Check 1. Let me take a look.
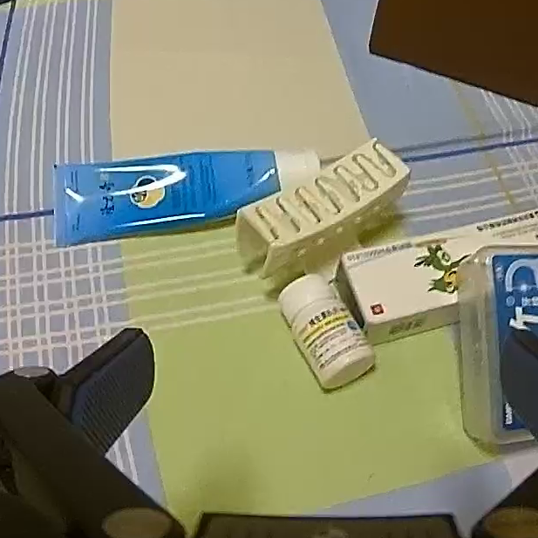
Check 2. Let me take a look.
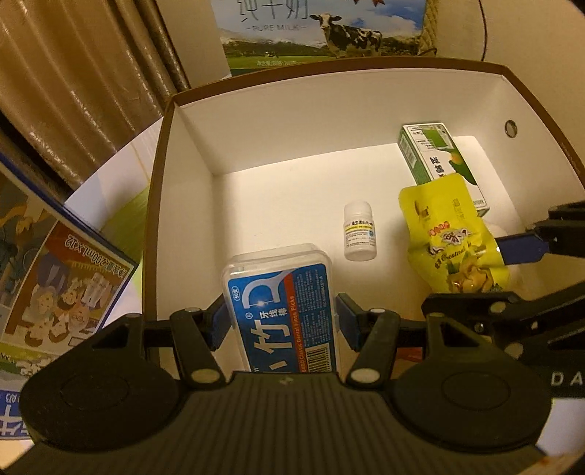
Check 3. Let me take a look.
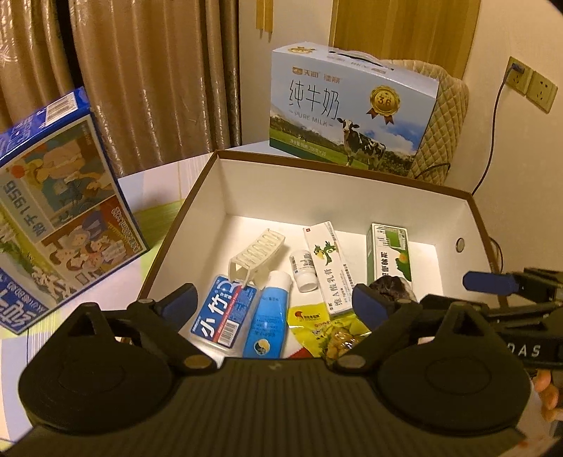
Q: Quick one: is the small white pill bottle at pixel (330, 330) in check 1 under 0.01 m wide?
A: No.
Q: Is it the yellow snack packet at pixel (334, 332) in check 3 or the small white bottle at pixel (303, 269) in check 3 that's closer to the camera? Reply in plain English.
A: The yellow snack packet, it seems.
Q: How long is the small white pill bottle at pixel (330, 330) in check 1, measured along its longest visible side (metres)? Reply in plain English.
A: 0.052 m end to end.
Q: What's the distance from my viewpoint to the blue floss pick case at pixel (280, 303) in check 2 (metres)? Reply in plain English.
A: About 0.129 m.
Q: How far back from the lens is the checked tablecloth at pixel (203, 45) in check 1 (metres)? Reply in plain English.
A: I'd estimate 0.408 m.
